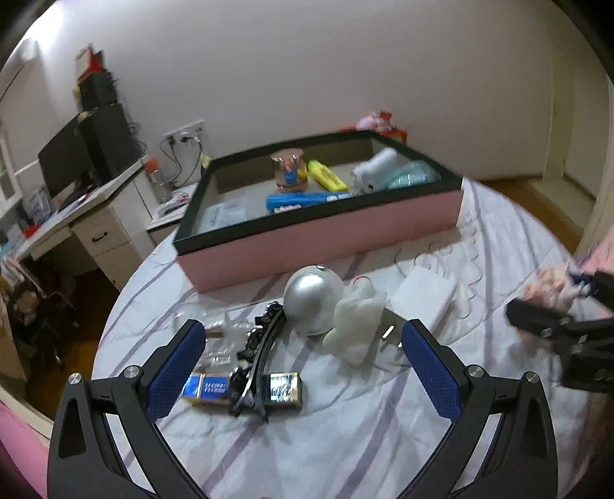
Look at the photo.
Prompt: How far does the black hair clip @ x=257, y=346 lie from the point of view of this shot? (in inches) Round it. Don't use digits.
Response: five inches

Prompt: Of the two, the copper jar @ x=288, y=172 and the blue box @ x=215, y=388, which one is farther back?
Response: the copper jar

Prompt: depth from camera for the yellow marker @ x=326, y=176
(in inches) Round it. Don't use digits.
Response: twelve inches

Prompt: Can you tell how far the white flat block @ x=426, y=298 is from the camera? (in inches) Round it. Don't use digits.
Response: six inches

Prompt: Tell me the distance between the camera and the blue marker @ x=299, y=199. (in inches) Round it. Don't use digits.
Response: eleven inches

Prompt: what depth is the pink box @ x=326, y=237 at
(in inches) Round it. Don't use digits.
Response: eight inches

Prompt: Could you check if the silver ball @ x=313, y=294 is closer to the camera than 13 inches?
Response: yes

